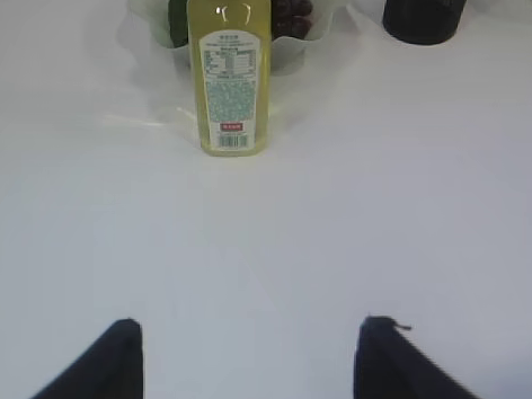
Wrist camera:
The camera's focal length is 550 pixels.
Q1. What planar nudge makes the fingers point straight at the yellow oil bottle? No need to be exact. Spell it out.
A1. left one centimetre, up two centimetres

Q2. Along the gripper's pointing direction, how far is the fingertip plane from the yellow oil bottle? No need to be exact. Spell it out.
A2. thirty-two centimetres

